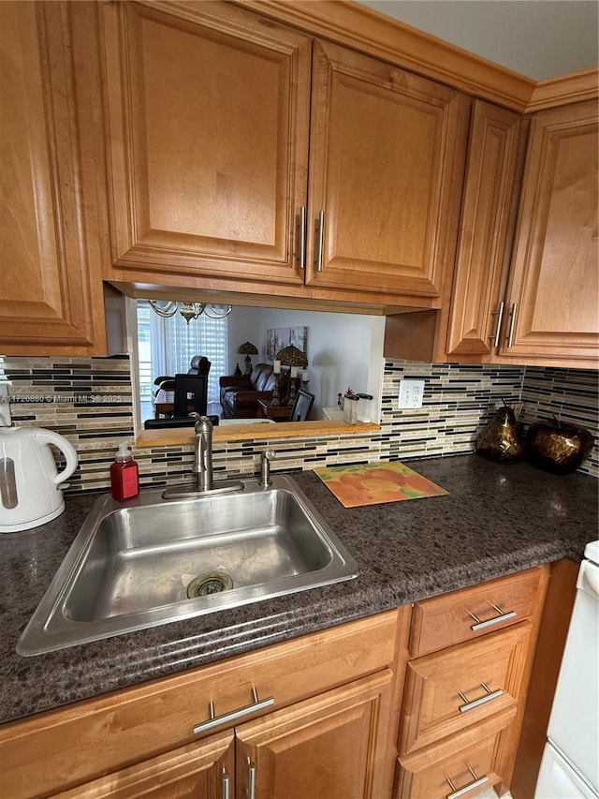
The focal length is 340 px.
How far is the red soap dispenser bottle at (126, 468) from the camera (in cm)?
97.1
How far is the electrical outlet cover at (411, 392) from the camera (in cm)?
134.8
